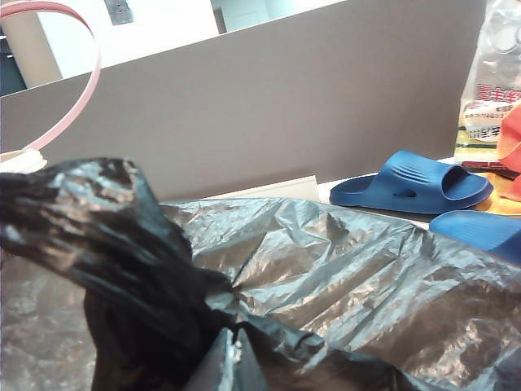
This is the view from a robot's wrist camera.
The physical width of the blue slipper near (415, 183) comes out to 3.7 inches.
